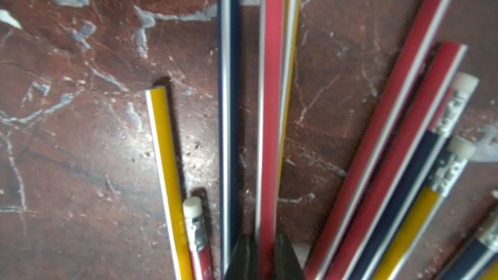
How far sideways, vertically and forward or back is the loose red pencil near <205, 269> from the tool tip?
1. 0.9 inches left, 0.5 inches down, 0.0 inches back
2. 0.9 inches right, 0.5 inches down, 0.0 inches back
1.
